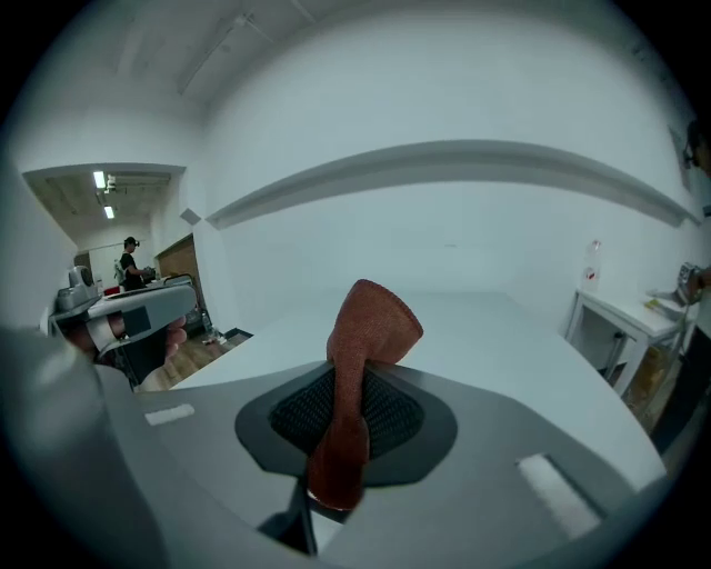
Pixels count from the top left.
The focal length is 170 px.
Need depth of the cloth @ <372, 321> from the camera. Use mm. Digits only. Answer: 103
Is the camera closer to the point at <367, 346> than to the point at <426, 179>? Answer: Yes.
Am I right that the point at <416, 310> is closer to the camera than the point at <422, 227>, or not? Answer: Yes.
